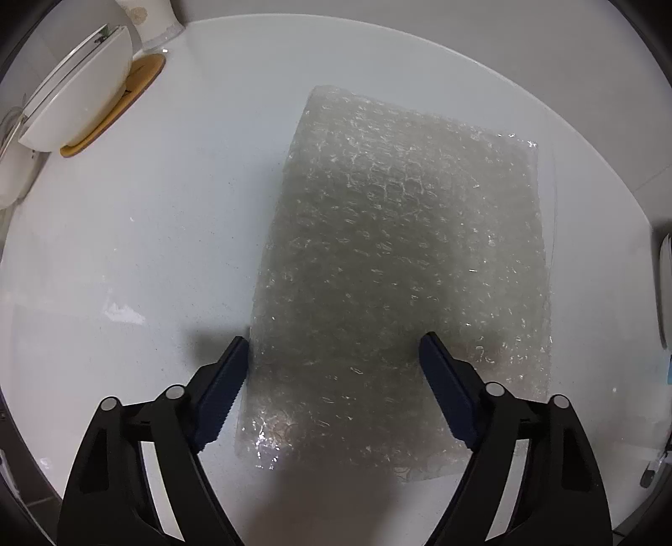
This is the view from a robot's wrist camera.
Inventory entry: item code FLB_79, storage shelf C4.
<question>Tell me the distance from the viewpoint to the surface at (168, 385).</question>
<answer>Depth: 0.115 meters.</answer>
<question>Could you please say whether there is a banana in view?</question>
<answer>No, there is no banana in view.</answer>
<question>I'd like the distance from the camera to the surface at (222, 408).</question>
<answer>About 0.080 meters from the camera.</answer>
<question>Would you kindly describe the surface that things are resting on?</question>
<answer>They are resting on a glossy white surface with a rounded edge.</answer>
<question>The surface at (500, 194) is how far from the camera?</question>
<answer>The depth is 0.141 meters.</answer>
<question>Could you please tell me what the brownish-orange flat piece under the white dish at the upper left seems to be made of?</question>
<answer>It seems to be made of wood or cork.</answer>
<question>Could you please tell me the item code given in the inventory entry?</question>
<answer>FLB_79</answer>
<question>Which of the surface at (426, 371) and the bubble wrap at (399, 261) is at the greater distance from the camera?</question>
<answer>The bubble wrap at (399, 261), it's more distant.</answer>
